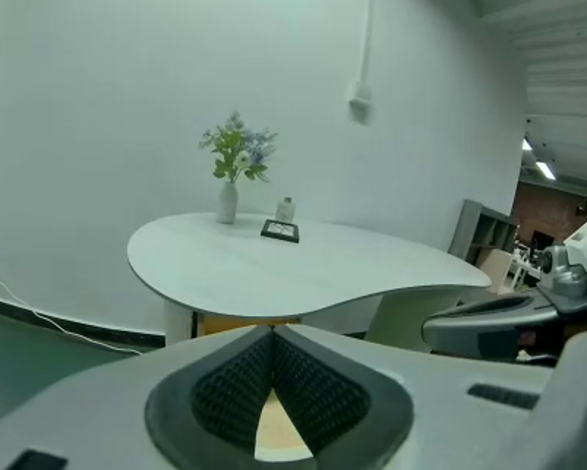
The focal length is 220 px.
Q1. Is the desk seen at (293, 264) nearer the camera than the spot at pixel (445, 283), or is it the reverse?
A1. The desk seen at (293, 264)

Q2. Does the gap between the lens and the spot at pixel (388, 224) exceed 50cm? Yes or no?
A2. Yes

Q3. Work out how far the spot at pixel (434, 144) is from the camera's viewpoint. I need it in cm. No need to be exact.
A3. ~107cm

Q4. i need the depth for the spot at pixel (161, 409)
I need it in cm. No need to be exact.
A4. ~4cm

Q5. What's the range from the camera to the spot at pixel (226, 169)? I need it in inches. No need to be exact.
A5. ~22in

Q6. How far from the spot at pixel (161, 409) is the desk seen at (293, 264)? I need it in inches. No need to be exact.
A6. ~18in

